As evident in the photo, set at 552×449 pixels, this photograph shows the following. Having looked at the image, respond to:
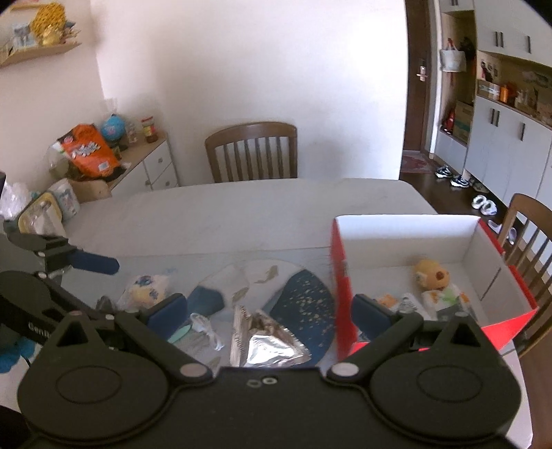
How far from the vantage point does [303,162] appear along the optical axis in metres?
1.37

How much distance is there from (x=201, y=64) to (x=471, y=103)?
2.58 m

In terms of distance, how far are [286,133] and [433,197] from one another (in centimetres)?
165.1

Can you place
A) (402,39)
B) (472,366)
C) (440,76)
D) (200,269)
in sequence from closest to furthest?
(472,366) < (200,269) < (402,39) < (440,76)

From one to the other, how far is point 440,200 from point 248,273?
2228mm

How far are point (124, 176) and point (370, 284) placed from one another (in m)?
0.95

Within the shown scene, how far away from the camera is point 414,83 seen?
7.508 ft

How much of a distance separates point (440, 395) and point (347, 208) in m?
0.58

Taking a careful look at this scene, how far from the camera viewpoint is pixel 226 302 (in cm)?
41.1

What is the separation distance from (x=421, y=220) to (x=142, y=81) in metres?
1.41

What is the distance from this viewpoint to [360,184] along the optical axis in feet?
2.23

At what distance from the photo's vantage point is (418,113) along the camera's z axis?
2.52 m

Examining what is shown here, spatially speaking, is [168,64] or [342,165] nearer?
[168,64]

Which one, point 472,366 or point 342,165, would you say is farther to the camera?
point 342,165

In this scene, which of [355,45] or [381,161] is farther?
[381,161]

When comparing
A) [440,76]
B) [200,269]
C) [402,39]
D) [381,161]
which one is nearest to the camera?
[200,269]

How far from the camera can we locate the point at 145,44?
0.93 m

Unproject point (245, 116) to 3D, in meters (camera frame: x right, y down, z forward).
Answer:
(-0.128, -0.610, 1.218)

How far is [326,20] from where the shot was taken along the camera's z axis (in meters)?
0.87

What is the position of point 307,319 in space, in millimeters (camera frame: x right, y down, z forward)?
(56, 126, 372)

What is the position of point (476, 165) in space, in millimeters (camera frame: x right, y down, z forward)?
(2017, -685, 1845)

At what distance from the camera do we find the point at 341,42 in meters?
0.94

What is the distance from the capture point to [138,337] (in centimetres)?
6.6
